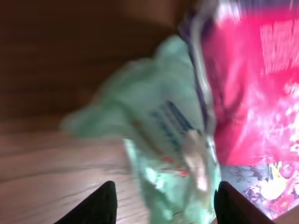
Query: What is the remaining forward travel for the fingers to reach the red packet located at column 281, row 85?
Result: Roughly 2.3 cm.
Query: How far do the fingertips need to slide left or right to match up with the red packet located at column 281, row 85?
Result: 5.4 cm right.
